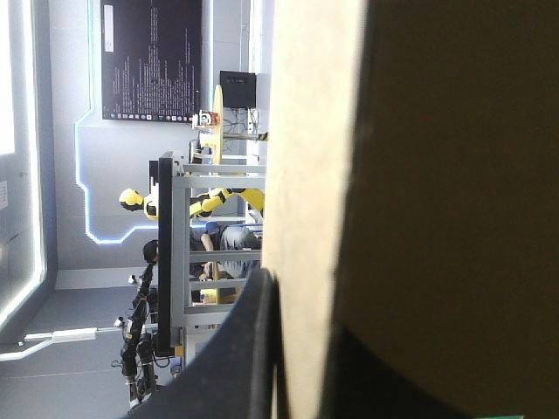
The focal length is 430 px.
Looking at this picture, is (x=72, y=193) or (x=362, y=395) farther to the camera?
(x=72, y=193)

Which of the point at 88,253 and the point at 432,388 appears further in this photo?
the point at 88,253

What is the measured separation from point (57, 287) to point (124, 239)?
0.801m

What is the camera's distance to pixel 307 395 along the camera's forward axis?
67 millimetres

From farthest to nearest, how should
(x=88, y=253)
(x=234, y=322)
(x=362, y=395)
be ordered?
1. (x=88, y=253)
2. (x=234, y=322)
3. (x=362, y=395)

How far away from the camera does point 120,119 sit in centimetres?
414.8

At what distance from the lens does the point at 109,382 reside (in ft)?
10.939

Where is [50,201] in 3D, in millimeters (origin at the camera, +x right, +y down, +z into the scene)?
(-2168, 127, 4185)

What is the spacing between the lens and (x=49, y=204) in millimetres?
4175

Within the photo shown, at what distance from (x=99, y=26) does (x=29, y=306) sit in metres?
2.667

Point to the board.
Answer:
(437, 175)

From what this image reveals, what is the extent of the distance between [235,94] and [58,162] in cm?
181.7

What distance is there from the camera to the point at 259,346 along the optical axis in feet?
0.260

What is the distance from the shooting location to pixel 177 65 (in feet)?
13.563

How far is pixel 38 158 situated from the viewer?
13.086 ft

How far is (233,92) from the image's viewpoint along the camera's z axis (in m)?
3.935

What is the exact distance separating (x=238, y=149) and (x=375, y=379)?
3.801 metres

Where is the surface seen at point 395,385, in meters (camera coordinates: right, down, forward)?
(0.018, 0.030, 0.065)
